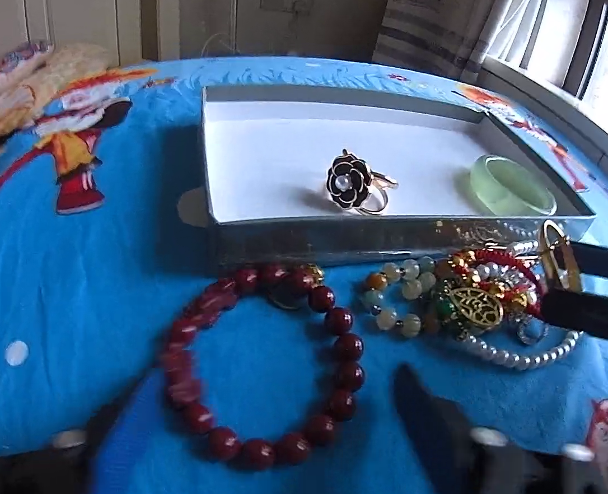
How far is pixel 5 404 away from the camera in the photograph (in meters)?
0.088

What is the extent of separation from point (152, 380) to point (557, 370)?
190mm

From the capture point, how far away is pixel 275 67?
40.0 centimetres

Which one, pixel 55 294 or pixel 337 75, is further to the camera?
pixel 337 75

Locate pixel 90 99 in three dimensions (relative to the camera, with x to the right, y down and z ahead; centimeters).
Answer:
(-22.5, -16.6, 29.6)

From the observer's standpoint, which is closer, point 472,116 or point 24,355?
point 24,355

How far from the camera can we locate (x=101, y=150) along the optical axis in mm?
221

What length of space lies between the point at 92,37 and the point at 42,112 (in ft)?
2.730

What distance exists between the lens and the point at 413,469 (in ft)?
0.331

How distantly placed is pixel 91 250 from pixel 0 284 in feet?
0.187

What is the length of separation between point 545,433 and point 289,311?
5.32 inches

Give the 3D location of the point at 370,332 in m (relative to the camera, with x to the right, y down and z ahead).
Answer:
(0.028, 0.036, 0.141)

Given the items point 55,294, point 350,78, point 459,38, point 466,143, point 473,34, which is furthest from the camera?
point 459,38

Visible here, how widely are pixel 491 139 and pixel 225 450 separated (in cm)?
35.8

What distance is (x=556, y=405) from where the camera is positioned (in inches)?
4.83

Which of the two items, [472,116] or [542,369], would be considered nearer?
[542,369]

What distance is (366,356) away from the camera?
133mm

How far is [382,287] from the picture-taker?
0.508 ft

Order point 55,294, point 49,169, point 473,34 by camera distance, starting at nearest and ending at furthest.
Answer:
point 55,294 → point 49,169 → point 473,34

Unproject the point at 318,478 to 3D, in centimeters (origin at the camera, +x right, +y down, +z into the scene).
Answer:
(0.6, 7.6, 9.6)

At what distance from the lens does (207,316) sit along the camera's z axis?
13.2 centimetres

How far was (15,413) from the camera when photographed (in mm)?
87

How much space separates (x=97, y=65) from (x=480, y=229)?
101.5cm
